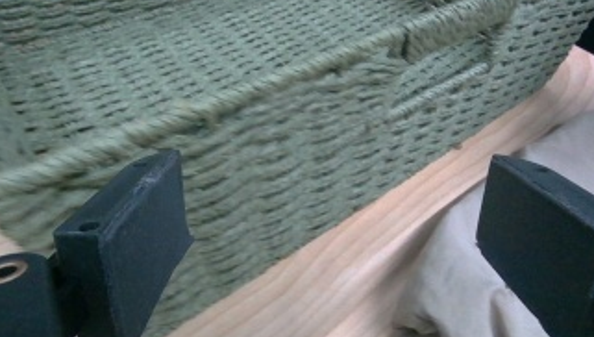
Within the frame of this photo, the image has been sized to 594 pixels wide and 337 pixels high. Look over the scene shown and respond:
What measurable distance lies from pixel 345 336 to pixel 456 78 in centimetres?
14.9

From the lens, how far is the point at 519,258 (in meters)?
0.09

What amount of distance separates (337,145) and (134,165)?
0.328 feet

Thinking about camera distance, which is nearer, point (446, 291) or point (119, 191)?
point (119, 191)

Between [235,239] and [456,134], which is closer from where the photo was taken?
[235,239]

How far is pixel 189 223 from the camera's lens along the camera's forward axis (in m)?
0.15

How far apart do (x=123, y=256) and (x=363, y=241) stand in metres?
0.18

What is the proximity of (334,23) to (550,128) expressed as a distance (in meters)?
0.20

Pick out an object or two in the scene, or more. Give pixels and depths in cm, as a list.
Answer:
- folded beige cloth (589, 156): 26.9 cm
- basket (274, 156): 15.5 cm

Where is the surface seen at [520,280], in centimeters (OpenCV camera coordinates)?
(4.9, 2.4, 8.7)

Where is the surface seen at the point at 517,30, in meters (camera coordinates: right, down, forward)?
(0.125, -0.078, 0.226)

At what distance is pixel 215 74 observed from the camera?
30.8 cm

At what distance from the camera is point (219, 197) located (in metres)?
0.15

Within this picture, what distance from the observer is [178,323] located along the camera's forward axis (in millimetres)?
188

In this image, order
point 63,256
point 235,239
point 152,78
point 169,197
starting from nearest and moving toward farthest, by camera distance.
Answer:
point 63,256 → point 169,197 → point 235,239 → point 152,78

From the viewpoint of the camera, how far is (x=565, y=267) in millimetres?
75

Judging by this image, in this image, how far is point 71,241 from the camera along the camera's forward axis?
0.07m

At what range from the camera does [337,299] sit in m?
0.21
